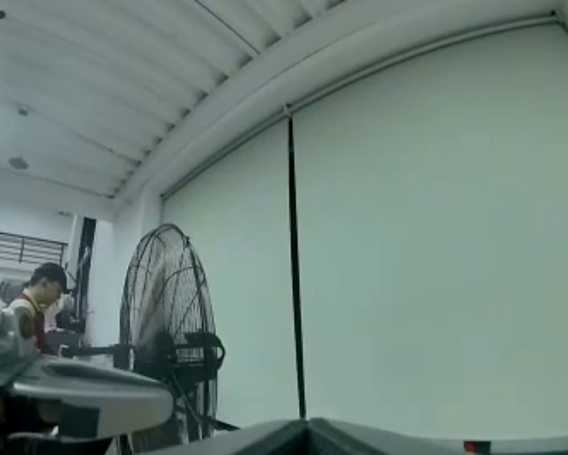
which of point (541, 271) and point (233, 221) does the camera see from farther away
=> Point (233, 221)
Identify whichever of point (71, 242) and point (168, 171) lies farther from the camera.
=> Point (71, 242)
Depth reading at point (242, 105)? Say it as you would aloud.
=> Six feet
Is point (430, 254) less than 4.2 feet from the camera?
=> Yes
